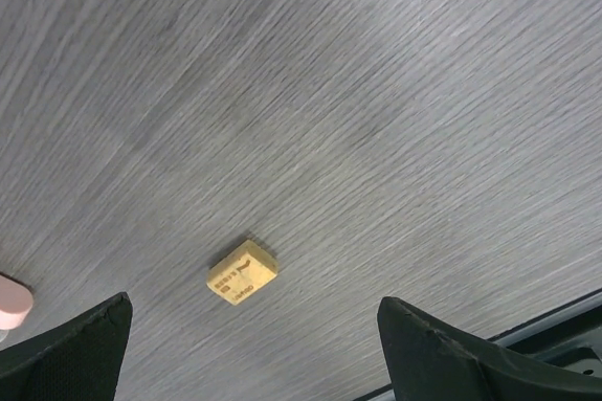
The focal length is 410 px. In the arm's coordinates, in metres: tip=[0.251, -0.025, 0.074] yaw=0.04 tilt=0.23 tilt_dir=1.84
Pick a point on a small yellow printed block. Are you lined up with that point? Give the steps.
Small yellow printed block: at (249, 267)
Where the gripper would land: (266, 207)
Offset right in the image ≈ -0.007 m
Offset up in the image ≈ -0.029 m
Image right, in the arm's axes = (cos(yaw), sin(yaw)) = (cos(0.04), sin(0.04)) = (0.999, 0.040)
Image up, in the arm's axes = (-sin(yaw), cos(yaw)) = (-0.040, 0.999)
Move = offset right × image right + offset up × image up = -0.007 × (0.999, 0.040) + (-0.029) × (-0.040, 0.999) = (-0.006, -0.029) m
New position = tip + move = (0.251, -0.025) + (-0.006, -0.029) = (0.245, -0.054) m
Distance to move = √((-0.006)² + (-0.029)²) = 0.030 m
Lined up (within 0.02 m)? 0.030 ≥ 0.02, so no
